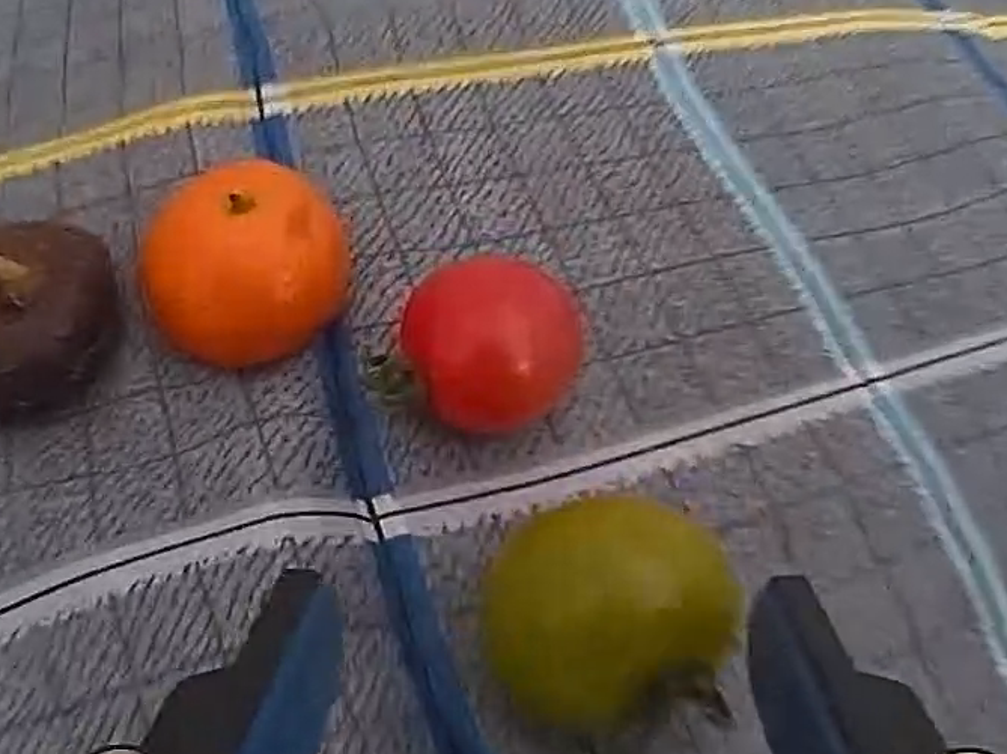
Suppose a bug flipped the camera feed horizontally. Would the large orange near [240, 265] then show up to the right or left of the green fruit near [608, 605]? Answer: Right.
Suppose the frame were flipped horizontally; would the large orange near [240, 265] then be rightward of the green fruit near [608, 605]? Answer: Yes.
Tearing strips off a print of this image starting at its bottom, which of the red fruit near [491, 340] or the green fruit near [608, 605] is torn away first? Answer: The green fruit.
